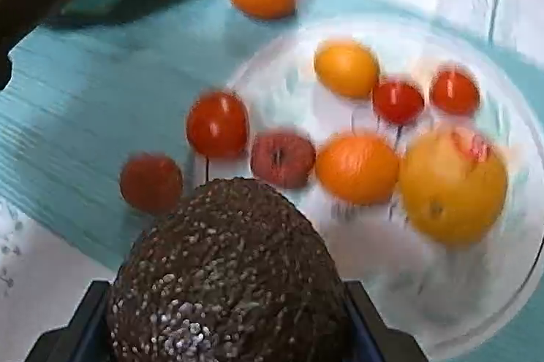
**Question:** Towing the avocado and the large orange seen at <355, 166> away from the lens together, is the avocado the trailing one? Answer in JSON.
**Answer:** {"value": "yes"}

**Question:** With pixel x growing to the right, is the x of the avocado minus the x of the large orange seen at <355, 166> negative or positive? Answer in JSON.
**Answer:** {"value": "negative"}

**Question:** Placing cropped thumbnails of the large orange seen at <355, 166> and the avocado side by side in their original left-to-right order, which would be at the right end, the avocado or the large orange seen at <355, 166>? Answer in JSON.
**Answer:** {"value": "the large orange"}

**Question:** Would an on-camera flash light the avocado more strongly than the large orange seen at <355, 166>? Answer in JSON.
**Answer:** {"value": "yes"}

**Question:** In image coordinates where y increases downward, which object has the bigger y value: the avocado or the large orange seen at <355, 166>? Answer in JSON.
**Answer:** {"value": "the avocado"}

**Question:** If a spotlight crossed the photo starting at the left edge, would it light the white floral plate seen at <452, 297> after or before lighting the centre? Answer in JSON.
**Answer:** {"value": "after"}

